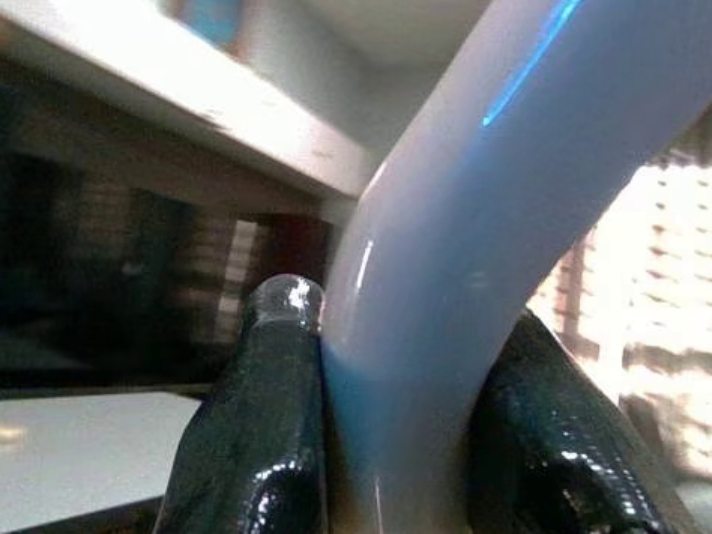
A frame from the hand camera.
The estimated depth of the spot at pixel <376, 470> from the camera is 72 mm.
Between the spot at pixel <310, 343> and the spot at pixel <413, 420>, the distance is 16 mm.
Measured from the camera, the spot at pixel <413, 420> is 69 mm away.
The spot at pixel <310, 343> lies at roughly 76 mm from the camera.
